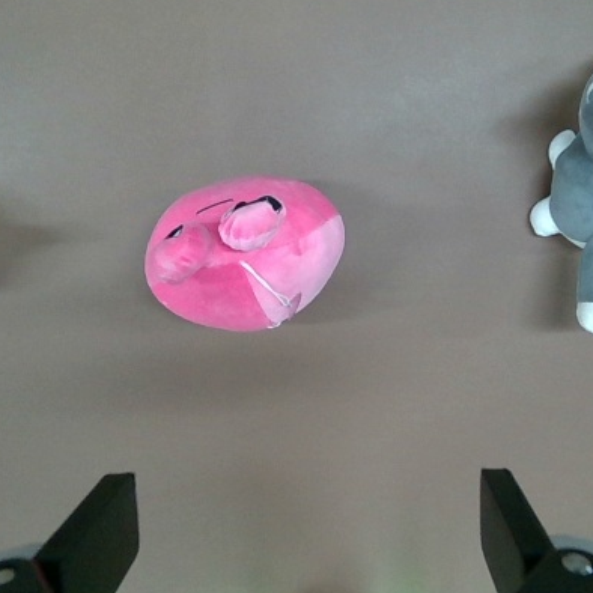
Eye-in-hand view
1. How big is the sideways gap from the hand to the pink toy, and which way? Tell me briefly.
Looks like 69 millimeters left.
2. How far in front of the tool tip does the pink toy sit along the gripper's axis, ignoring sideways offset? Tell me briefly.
324 millimeters in the pointing direction.
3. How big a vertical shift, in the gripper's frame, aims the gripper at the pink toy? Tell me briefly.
Looks like 33 millimeters up.
